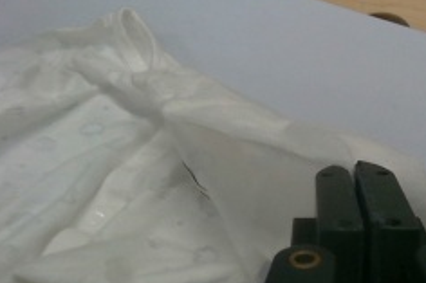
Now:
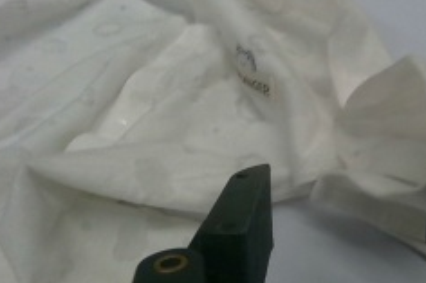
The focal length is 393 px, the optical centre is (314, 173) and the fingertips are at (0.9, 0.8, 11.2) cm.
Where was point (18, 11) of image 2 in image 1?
[16, 117]
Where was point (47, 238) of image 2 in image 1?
out of view
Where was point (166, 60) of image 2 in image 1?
[140, 159]
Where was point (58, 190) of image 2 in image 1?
out of view
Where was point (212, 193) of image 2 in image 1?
out of view
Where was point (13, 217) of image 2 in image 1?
out of view
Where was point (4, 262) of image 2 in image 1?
out of view
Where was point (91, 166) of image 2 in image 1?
[67, 269]
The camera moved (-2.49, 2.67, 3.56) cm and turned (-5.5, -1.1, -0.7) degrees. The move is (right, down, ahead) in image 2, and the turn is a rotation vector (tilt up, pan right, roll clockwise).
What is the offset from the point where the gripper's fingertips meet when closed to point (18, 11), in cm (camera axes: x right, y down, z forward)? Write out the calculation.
Same point in image 1: (16, 117)
Lens distortion: small
Without the rotation = (16, 117) rotated by (5.5, 1.1, 0.7) degrees = (23, 75)
Parallax in y = 75 − 11 = 64 px
Pixels from centre = 75 − 173 = -98 px
Depth = (focal length × move down − pixels from centre × move ahead) ÷ parallax = (393 × 2.67 − (-98) × 3.56) ÷ 64 = (1049.31 − (-348.88)) ÷ 64 = 1398.19 ÷ 64 = 21.8 cm
Right of the camera = (x − centre x) × depth ÷ focal length = (18 − 314) × 21.8 ÷ 393 = -16.4 cm
Down from the camera = (y − centre y) × depth ÷ focal length = (11 − 173) × 21.8 ÷ 393 = -9.0 cm
Offset = (right, down, depth) − fingertips = (-16.4, -9.0, 21.8) − (0.9, 0.8, 11.2) = (-17.3, -9.8, 10.6) cm
Between the fingers? no
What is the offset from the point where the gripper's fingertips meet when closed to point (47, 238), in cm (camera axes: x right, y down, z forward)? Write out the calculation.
Same point in image 1: out of view, so can't triangulate
Depth ≈ 14.7 cm
Right of the camera = (x − centre x) × depth ÷ focal length = (47 − 314) × 14.7 ÷ 393 = -10.0 cm
Down from the camera = (y − centre y) × depth ÷ focal length = (238 − 173) × 14.7 ÷ 393 = 2.4 cm
Offset = (right, down, depth) − fingertips = (-10.0, 2.4, 14.7) − (0.9, 0.8, 11.2) = (-10.9, 1.6, 3.5) cm
Between the fingers? no
